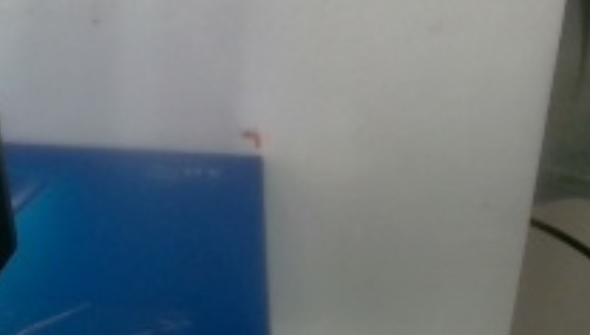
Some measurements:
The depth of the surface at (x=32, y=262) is 8in.
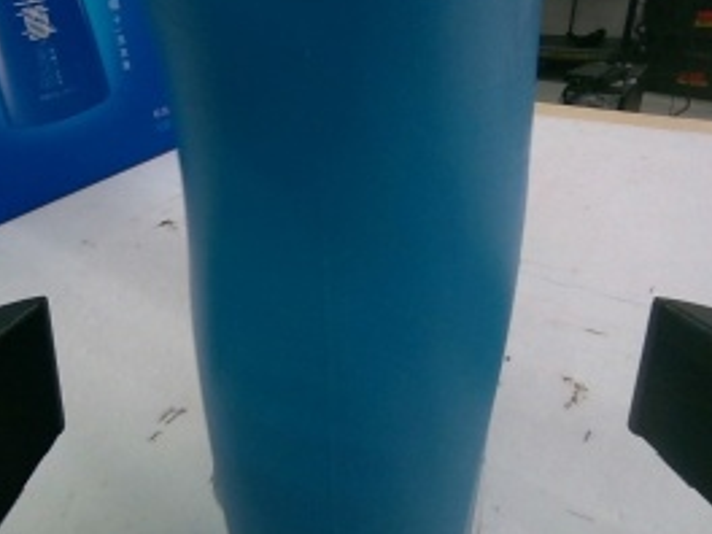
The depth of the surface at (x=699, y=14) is 94in.
